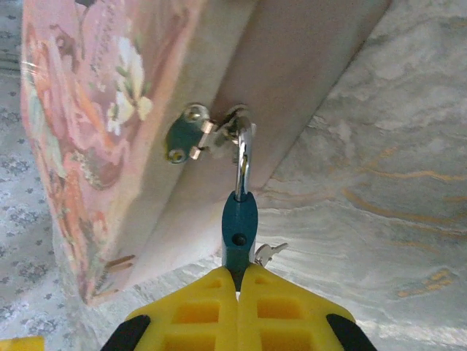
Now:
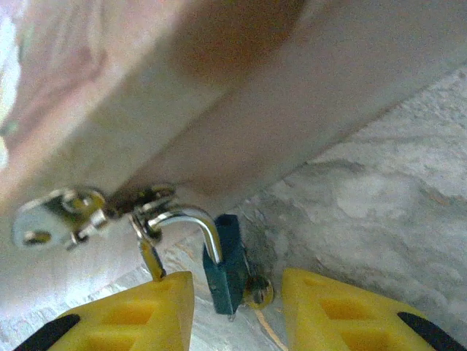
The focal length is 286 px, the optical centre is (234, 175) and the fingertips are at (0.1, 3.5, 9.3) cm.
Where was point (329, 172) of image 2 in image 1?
[360, 56]
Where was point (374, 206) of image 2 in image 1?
[408, 60]
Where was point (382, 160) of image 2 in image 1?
[401, 21]
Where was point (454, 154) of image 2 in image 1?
out of view
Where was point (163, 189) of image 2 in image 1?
[240, 108]
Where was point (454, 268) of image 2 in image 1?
out of view
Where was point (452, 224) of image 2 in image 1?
out of view
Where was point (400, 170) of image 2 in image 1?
[419, 19]
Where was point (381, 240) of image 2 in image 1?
[424, 83]
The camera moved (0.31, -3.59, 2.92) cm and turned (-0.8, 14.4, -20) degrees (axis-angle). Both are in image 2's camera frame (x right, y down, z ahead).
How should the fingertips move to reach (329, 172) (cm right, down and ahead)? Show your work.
In image 1: (360, 56)
Lens distortion: small
Without the rotation = (360, 56) rotated by (0.8, -14.4, 20) degrees = (313, 96)
Shift in y = 96 - 172 = -76 px
Pixels from centre = 96 - 175 = -79 px
Depth = (focal length * move down - pixels from centre * move ahead) / shift = (286 * (-3.59) - (-79) * 2.92) / (-76) = (-1026.74 - (-230.68)) / (-76) = -796.06 / (-76) = 10.5 cm
Right of the camera = (x - centre x) * depth / focal length = (329 - 234) * 10.5 / 286 = 3.5 cm
Down from the camera = (y - centre y) * depth / focal length = (172 - 175) * 10.5 / 286 = -0.1 cm
From the fingertips = (right, down, depth) - fingertips = (3.5, -0.1, 10.5) - (0.1, 3.5, 9.3) = (3.4, -3.6, 1.2) cm
If I closed now, would that point be between the fingertips? no
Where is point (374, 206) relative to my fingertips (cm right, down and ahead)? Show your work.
In image 1: (408, 60)
Lens distortion: small
Without the rotation = (408, 60) rotated by (0.8, -14.4, 20) degrees = (347, 117)
Shift in y = 117 - 206 = -89 px
Pixels from centre = 117 - 175 = -58 px
Depth = (focal length * move down - pixels from centre * move ahead) / shift = (286 * (-3.59) - (-58) * 2.92) / (-89) = (-1026.74 - (-169.36)) / (-89) = -857.38 / (-89) = 9.6 cm
Right of the camera = (x - centre x) * depth / focal length = (374 - 234) * 9.6 / 286 = 4.7 cm
Down from the camera = (y - centre y) * depth / focal length = (206 - 175) * 9.6 / 286 = 1.0 cm
From the fingertips = (right, down, depth) - fingertips = (4.7, 1.0, 9.6) - (0.1, 3.5, 9.3) = (4.6, -2.5, 0.3) cm
If I closed now, would that point be between the fingertips? no
